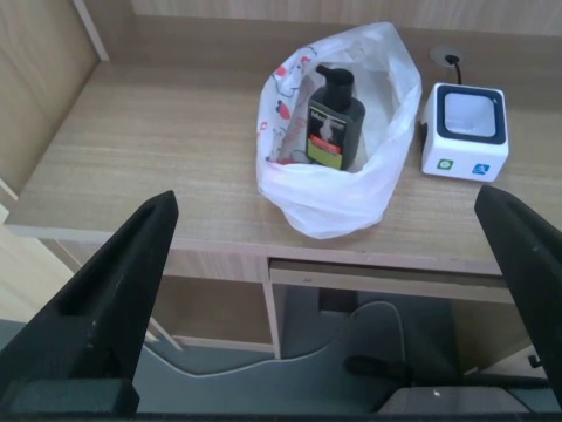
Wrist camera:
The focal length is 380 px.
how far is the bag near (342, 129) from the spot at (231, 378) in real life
Approx. 813 mm.
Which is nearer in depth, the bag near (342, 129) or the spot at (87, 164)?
The bag near (342, 129).
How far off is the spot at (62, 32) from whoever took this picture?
Approx. 572 mm.
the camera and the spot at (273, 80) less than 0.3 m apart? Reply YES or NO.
NO.
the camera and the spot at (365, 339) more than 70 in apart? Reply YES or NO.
NO.
